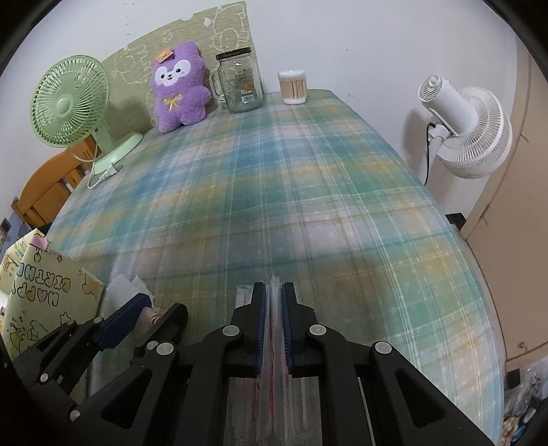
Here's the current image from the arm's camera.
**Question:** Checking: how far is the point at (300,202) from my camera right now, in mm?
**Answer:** Around 188 mm.

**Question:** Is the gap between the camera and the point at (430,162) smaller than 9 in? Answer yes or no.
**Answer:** no

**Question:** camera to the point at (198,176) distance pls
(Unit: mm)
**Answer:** That's 249 mm.

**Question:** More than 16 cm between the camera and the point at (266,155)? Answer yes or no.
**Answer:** yes

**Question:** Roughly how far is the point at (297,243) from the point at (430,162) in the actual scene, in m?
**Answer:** About 0.536 m.

